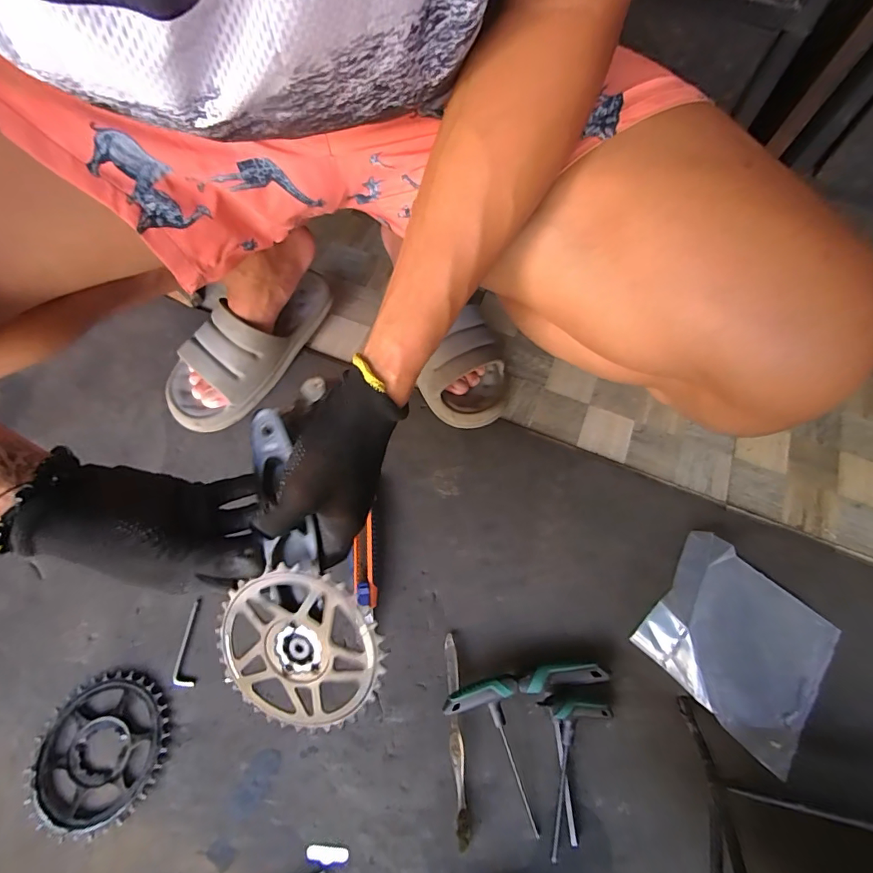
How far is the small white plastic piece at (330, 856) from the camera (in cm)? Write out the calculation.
Edge pixels: (305, 856), (349, 856)
Actual span across the view ≈ 4.2 cm
Span in the image = 349 − 305 = 44 px
Focal length ≈ 440 px
Depth = focal length × actual span / span in the image = 440 × 4.2 / 44 = 42.0 cm
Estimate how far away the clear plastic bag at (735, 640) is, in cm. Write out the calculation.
Edge pixels: (691, 532), (785, 779)
Actual span across the view ≈ 29.0 cm
Span in the image = √((785 − 691)² + (779 − 532)²) = 264 px
Depth = focal length × actual span / span in the image = 440 × 29.0 / 264 = 48.3 cm
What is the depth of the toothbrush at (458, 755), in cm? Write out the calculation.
Edge pixels: (447, 633), (465, 850)
Actual span across the view ≈ 22.1 cm
Span in the image = √((465 − 447)² + (850 − 633)²) = 218 px
Depth = focal length × actual span / span in the image = 440 × 22.1 / 218 = 44.6 cm
